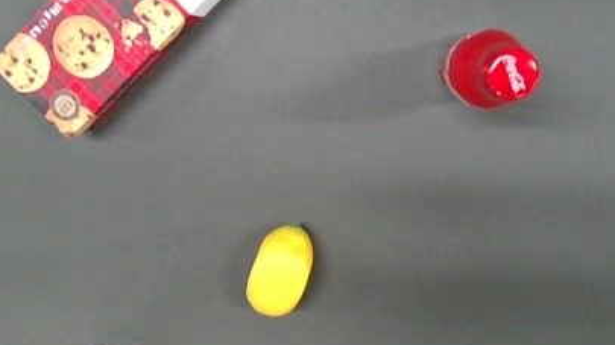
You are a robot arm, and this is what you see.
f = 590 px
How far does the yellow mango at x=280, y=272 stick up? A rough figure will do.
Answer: ~2 inches
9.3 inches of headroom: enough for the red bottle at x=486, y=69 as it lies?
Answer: yes
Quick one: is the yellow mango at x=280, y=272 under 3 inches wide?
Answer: yes
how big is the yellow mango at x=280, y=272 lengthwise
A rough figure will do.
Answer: ~3 inches
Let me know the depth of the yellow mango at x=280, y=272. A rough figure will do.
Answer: ~19 inches
